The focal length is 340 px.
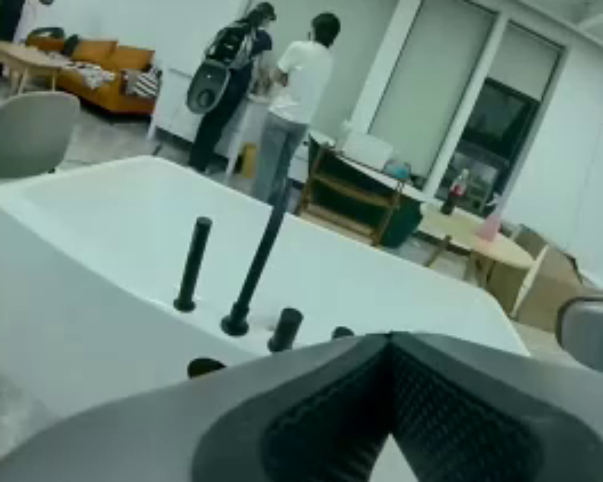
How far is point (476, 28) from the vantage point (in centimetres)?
283.6

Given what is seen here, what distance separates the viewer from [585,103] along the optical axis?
2.680 m

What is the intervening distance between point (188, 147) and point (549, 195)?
3877 millimetres

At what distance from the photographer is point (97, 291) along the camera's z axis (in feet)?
2.415

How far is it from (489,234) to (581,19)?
9.297 ft

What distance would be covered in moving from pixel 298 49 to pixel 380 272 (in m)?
1.666

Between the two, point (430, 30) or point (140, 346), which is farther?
point (430, 30)

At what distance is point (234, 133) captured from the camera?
3163mm

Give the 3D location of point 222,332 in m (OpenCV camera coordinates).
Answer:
(-0.161, 0.186, 0.721)

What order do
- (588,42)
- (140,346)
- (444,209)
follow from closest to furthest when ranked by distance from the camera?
(140,346)
(444,209)
(588,42)

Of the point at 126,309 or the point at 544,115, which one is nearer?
the point at 126,309

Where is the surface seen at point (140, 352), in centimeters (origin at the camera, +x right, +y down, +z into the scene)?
(-32.6, 22.9, 69.9)

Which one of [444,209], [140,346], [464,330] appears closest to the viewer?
[140,346]

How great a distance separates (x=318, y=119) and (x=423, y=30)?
4.851 feet

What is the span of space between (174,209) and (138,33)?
336.9 cm

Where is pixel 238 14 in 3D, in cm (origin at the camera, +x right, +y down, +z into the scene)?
(-77.1, -236.8, 326.3)

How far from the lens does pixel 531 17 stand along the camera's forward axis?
257.0 centimetres

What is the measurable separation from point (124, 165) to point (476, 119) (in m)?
3.310

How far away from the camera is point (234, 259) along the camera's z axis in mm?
1380

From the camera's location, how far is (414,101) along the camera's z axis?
128.05 inches

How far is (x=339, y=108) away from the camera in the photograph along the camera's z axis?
3452 mm

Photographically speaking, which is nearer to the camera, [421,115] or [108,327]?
[108,327]

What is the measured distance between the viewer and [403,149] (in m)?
3.445
